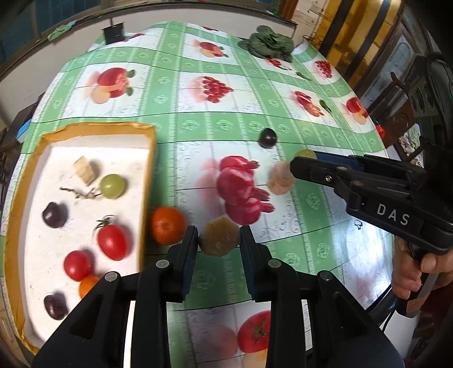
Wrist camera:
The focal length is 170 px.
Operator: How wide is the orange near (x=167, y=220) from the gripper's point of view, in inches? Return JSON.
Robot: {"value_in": 1.2}
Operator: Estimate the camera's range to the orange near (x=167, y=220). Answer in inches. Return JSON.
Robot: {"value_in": 5.7}
